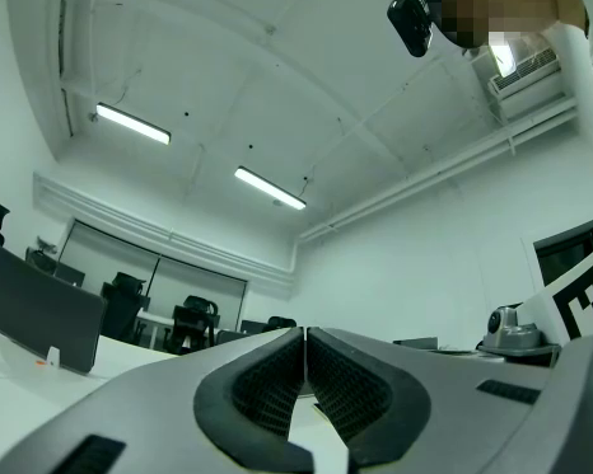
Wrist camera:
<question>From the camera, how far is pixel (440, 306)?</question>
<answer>Approximately 191.4 cm.</answer>
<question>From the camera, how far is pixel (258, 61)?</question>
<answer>Approximately 164.3 cm.</answer>
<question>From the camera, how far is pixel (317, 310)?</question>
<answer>Approximately 355.9 cm.</answer>
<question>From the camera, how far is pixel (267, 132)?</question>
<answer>Approximately 264.2 cm.</answer>
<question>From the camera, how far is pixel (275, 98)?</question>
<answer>Approximately 216.4 cm.</answer>
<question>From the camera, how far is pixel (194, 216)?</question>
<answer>Approximately 349.7 cm.</answer>
